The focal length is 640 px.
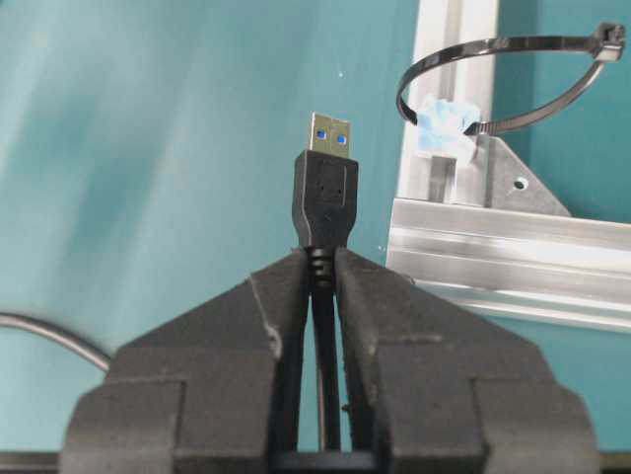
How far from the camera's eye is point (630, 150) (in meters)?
0.246

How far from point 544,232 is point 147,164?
0.155m

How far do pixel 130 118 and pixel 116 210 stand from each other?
0.042m

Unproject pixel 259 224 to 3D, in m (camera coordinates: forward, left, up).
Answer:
(0.249, 0.020, 0.008)

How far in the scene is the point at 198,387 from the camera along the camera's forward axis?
7.2 cm

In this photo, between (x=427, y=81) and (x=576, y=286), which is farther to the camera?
(x=427, y=81)

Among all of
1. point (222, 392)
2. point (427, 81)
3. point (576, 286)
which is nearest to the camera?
point (222, 392)

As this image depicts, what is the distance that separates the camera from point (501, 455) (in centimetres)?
6.4

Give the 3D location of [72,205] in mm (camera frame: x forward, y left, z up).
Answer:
(259, 97, 16)

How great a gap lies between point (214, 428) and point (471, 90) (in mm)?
190

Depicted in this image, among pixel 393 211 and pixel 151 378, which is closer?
pixel 151 378

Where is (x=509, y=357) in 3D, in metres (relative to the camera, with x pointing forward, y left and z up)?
(0.077, -0.024, -0.014)

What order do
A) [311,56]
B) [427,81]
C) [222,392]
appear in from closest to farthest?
1. [222,392]
2. [427,81]
3. [311,56]

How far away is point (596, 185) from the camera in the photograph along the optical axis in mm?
242

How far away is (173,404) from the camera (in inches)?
2.72

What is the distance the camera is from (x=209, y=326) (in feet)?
0.291

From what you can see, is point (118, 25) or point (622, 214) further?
point (118, 25)

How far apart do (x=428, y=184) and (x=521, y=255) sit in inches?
1.51

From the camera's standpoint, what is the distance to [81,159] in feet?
0.871

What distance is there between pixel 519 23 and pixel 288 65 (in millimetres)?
98

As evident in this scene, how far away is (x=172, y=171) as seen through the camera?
260 millimetres

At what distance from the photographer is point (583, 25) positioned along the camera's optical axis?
0.266 meters

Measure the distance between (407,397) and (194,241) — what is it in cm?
18.8
